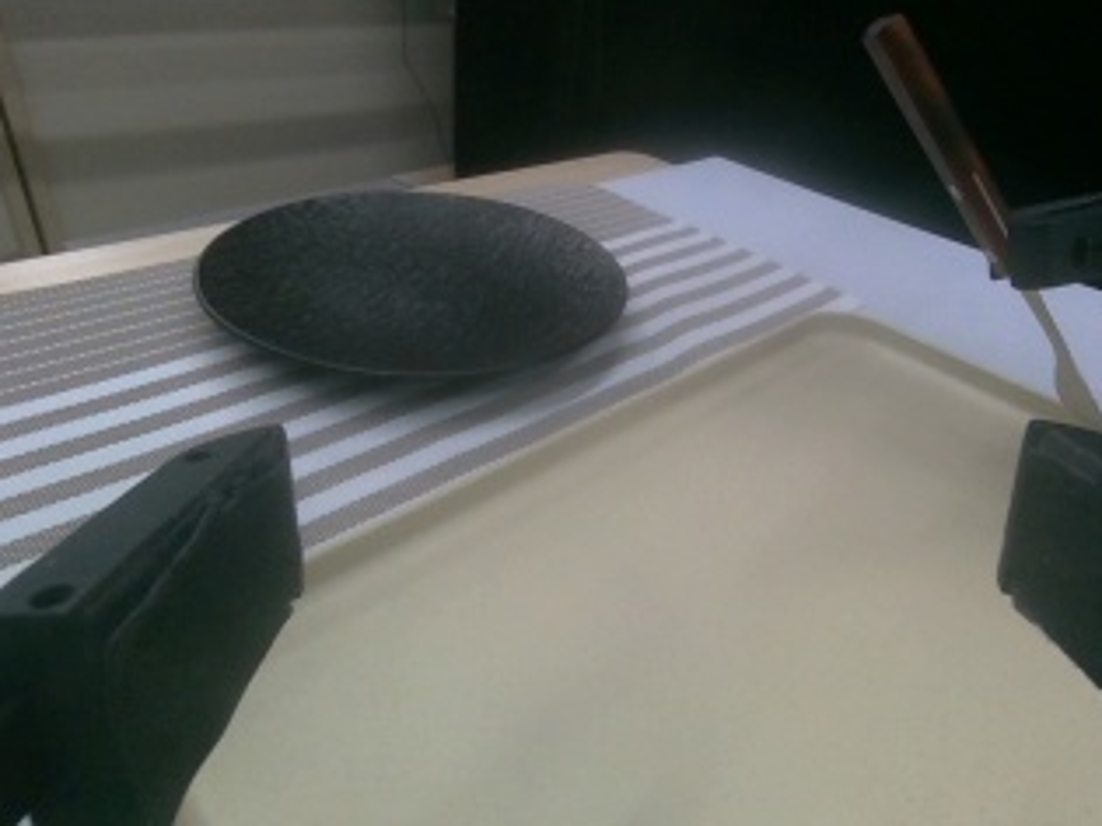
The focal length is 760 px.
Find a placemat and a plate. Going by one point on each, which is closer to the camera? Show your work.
Placemat: pixel (19, 397), depth ~ 29.3 cm
Plate: pixel (379, 281), depth ~ 38.8 cm
Depths: 29.3 < 38.8
Closer: placemat
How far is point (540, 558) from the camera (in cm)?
25.0
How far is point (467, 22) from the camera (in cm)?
145.6
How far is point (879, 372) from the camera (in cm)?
37.9
